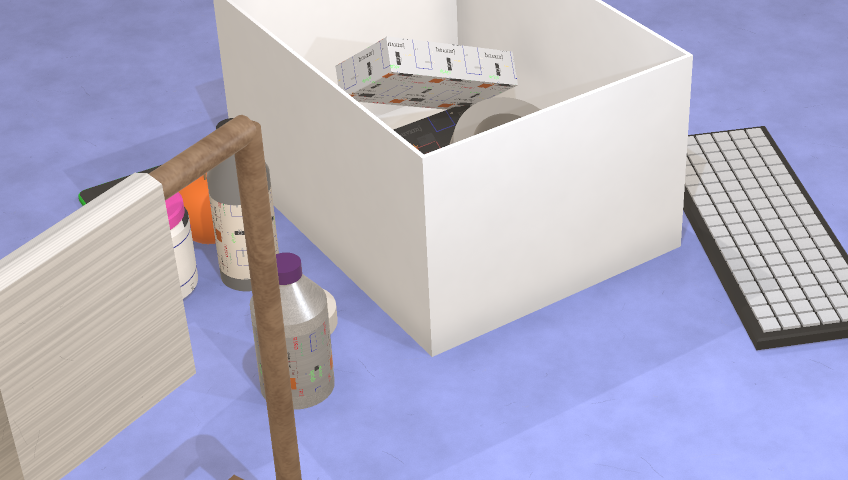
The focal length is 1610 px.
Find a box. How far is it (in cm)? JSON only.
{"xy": [426, 74], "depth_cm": 163.2}
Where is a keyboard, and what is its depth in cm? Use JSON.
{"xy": [766, 239], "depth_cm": 160.2}
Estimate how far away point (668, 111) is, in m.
1.518
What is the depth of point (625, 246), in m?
1.579
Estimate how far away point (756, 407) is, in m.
1.426
